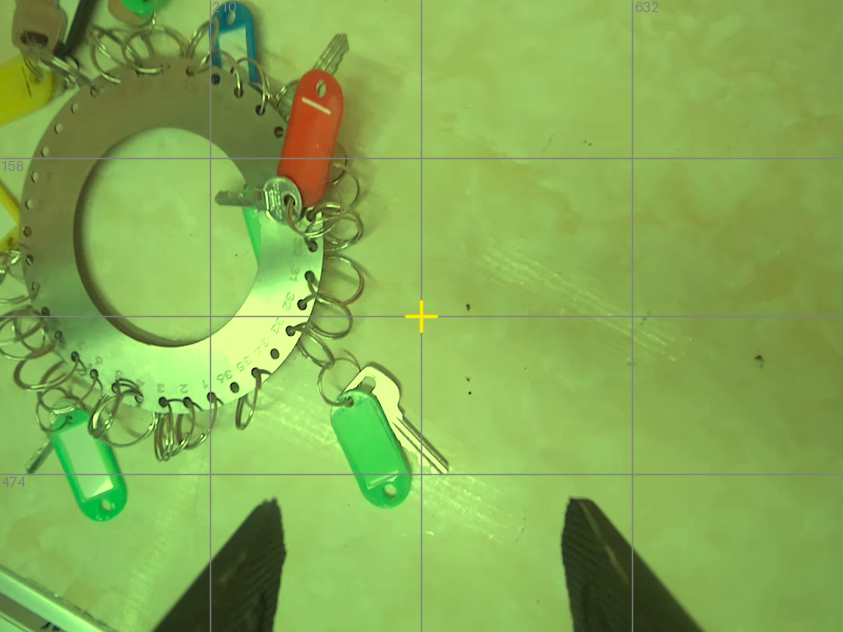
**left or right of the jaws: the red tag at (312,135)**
Hmm, left.

